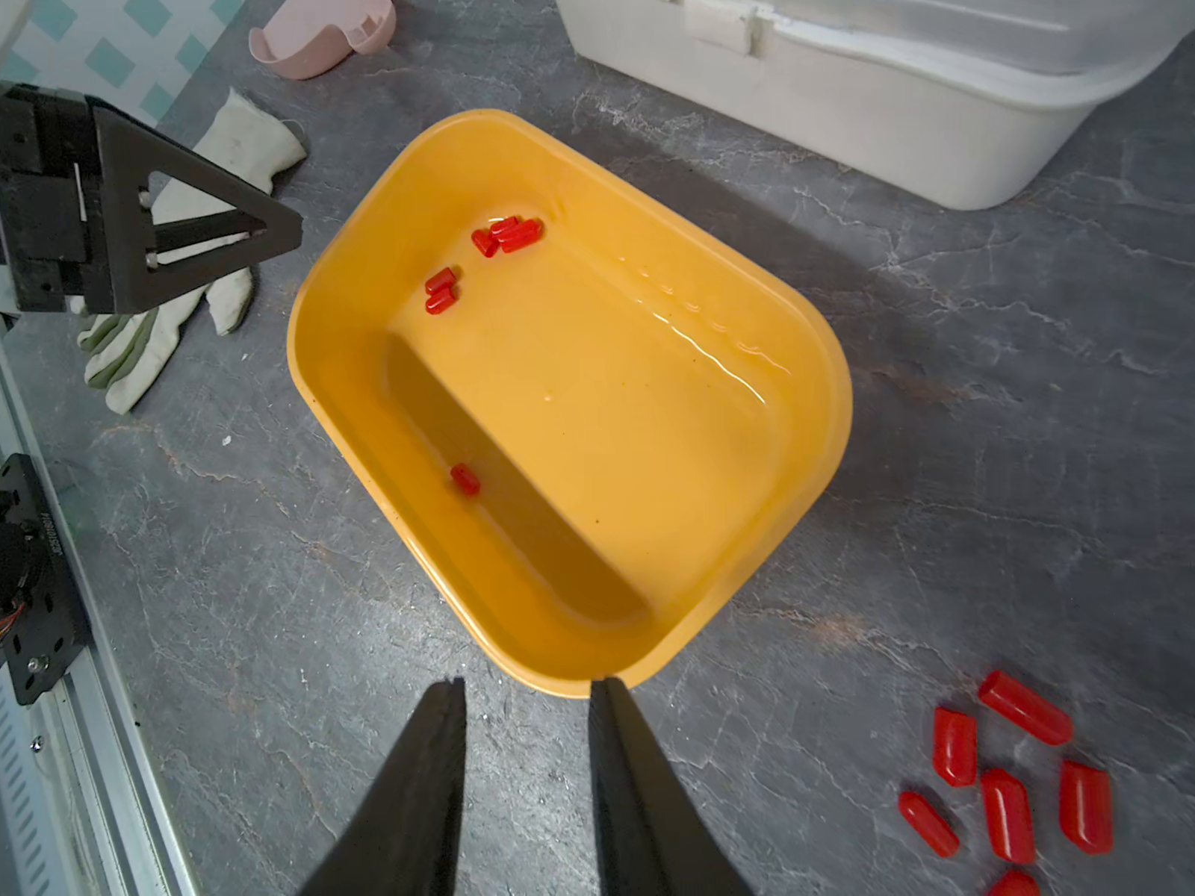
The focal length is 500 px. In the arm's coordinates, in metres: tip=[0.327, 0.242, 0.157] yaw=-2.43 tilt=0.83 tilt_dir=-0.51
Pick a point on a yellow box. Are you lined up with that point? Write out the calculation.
Yellow box: pixel (628, 378)
Where the gripper would land if lowered straight down: (640, 651)
Gap right in the image ≈ 0.002 m
Gap up in the image ≈ 0.121 m
Image right, in the arm's axes = (cos(yaw), sin(yaw)) = (cos(-2.43), sin(-2.43)) = (-0.757, -0.653)
Image up, in the arm's axes = (-sin(yaw), cos(yaw)) = (0.653, -0.757)
Move = gap right · image right + gap up · image up = 0.002 · (-0.757, -0.653) + 0.121 · (0.653, -0.757) = (0.077, -0.093) m
Target = tip + move = (0.327, 0.242) + (0.077, -0.093) = (0.404, 0.149) m
Length of the move = √(0.077² + (-0.093)²) = 0.121 m
Lined up (within 0.02 m)? 0.121 ≥ 0.02, so no
